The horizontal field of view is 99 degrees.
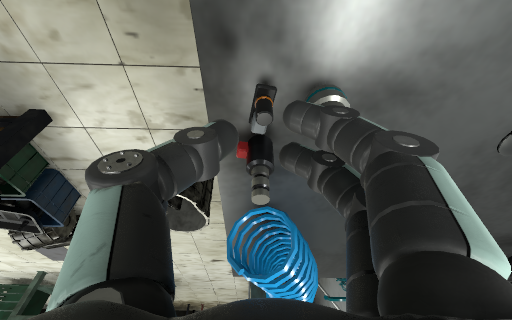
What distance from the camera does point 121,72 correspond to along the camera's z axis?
44.42 inches

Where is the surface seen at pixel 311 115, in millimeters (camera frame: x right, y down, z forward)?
(32, -26, 127)

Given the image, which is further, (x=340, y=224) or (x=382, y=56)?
(x=340, y=224)

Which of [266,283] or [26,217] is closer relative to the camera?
[266,283]

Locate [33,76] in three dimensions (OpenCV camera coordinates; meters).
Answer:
(-1.156, -0.434, 1.146)

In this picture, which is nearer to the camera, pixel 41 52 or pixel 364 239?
pixel 364 239

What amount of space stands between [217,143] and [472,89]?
248mm

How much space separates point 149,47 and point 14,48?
0.644 metres

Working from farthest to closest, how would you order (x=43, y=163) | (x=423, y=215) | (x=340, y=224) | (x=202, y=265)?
(x=202, y=265) → (x=43, y=163) → (x=340, y=224) → (x=423, y=215)

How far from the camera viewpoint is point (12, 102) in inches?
49.46

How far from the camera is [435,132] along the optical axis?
0.246m

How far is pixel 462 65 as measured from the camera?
192mm

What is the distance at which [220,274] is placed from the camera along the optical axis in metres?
3.406

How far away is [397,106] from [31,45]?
1528 mm

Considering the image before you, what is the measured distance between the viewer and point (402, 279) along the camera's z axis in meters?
0.044

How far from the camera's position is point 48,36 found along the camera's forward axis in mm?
1009

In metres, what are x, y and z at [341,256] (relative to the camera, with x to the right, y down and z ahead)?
(0.195, 0.220, 0.504)

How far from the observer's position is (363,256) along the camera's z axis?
81 mm

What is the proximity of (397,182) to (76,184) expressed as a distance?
230.4 cm

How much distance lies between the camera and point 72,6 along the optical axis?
3.038 feet

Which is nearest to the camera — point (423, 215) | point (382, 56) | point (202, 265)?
point (423, 215)

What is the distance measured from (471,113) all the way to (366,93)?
0.388 ft

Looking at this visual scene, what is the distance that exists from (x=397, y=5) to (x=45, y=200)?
7.126 feet
